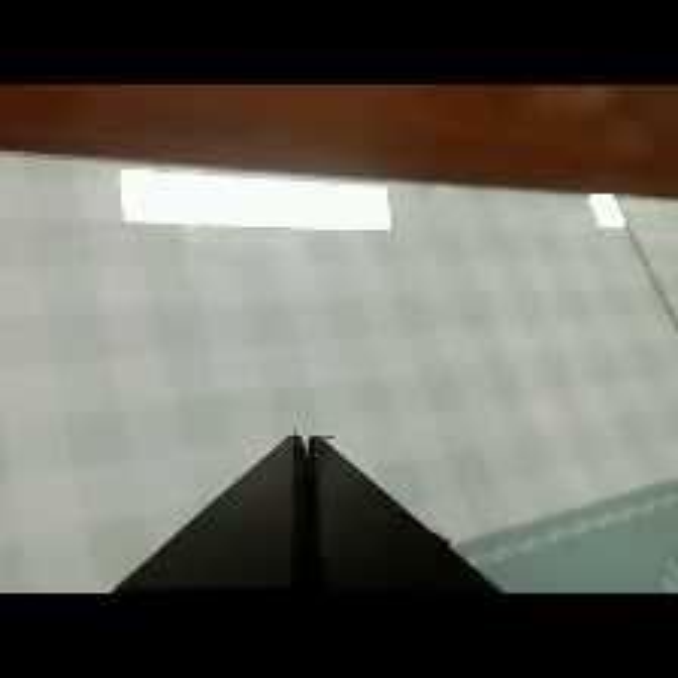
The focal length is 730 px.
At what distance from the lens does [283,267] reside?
2.058 feet

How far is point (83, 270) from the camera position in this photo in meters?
0.535

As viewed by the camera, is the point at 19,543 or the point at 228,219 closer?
the point at 19,543

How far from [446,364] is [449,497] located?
12.7cm

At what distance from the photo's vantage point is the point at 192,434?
522 millimetres

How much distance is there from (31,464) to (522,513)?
1.336 ft

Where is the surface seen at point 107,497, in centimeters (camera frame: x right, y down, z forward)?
(-13.7, 9.7, 47.7)

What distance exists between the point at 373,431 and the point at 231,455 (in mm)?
131

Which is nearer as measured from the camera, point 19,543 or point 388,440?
point 19,543

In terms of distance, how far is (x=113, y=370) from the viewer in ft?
1.684

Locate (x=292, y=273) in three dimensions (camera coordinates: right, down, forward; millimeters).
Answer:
(-21, -67, 629)

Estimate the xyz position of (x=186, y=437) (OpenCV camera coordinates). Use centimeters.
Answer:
(-9.3, 6.2, 51.9)

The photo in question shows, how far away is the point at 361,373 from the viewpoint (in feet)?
2.033

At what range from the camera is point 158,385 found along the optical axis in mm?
525

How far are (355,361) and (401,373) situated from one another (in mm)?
46

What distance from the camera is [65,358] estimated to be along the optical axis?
50.0 cm

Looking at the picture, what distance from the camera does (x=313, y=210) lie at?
2.209 ft

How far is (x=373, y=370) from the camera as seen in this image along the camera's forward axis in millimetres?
627

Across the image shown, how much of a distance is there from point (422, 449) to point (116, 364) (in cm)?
26.3

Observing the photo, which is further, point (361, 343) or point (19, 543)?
point (361, 343)

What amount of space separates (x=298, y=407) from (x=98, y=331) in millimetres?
162
